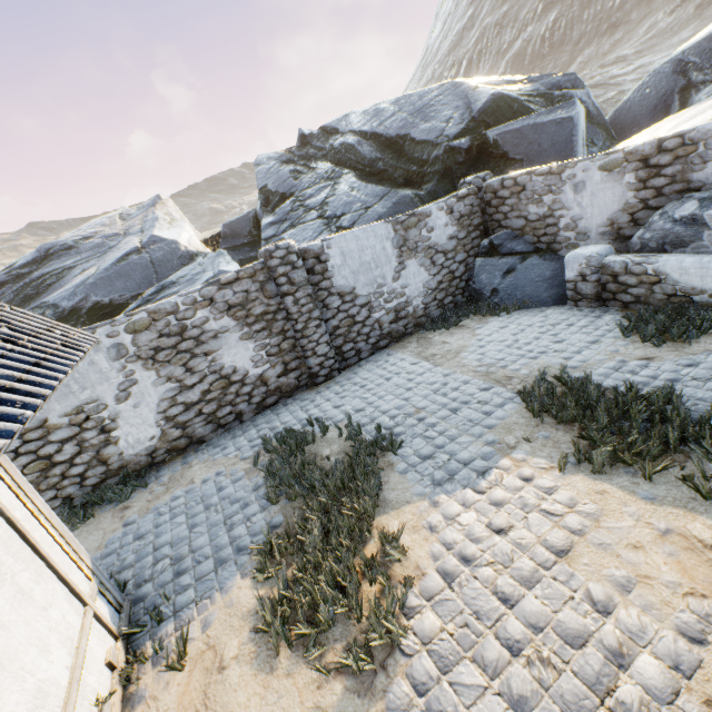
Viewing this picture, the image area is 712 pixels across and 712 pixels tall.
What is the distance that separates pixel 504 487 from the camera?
13.8 feet

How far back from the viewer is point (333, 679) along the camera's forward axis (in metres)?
2.99

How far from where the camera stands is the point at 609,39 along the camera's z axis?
52.0 metres

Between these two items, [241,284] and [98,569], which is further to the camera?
[241,284]

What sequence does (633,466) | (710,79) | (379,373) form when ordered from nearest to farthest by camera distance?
(633,466) < (379,373) < (710,79)

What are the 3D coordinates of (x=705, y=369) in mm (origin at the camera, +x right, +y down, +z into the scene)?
(4891, 194, 4977)

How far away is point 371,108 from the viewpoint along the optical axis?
15094 mm

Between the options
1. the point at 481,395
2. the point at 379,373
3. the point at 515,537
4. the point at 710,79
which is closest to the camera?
the point at 515,537

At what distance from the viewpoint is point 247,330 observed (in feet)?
24.4

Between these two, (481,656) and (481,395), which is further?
(481,395)

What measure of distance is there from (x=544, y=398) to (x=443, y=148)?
9.79 m

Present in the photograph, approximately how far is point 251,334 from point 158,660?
5.28m

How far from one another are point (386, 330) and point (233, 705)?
23.9 ft

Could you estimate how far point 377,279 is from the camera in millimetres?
8664

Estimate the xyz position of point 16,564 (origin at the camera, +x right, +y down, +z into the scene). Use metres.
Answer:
(-2.85, 1.75, 2.98)

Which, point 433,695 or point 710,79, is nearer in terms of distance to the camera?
point 433,695

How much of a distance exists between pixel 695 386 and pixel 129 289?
1629cm

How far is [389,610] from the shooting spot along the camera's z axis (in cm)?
324

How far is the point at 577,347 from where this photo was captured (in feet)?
21.3

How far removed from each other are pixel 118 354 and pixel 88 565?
3.74 metres

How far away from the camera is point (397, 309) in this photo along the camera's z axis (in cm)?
911

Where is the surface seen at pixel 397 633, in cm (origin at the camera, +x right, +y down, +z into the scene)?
(36, 240, 307)

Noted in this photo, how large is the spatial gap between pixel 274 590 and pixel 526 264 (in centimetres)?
881
